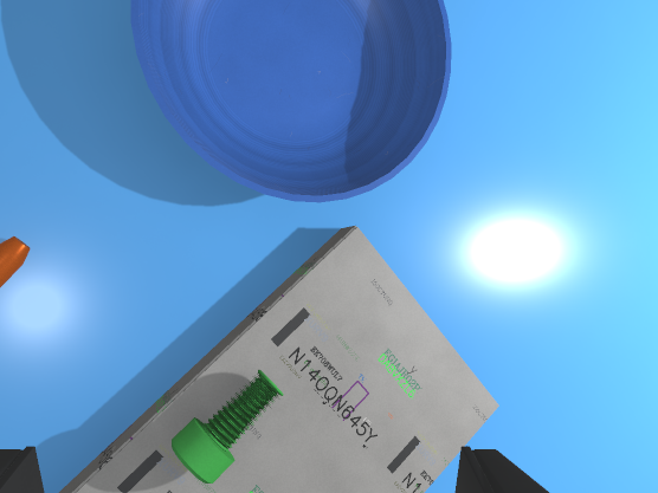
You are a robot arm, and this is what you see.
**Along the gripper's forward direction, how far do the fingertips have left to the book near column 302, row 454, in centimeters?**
10.1cm

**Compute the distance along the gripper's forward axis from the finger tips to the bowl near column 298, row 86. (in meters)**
0.169m

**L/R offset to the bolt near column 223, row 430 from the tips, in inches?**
left 0.8in

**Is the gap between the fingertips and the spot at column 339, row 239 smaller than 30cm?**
yes

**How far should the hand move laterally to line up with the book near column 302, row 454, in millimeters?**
right 13mm

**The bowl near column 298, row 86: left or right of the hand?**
right

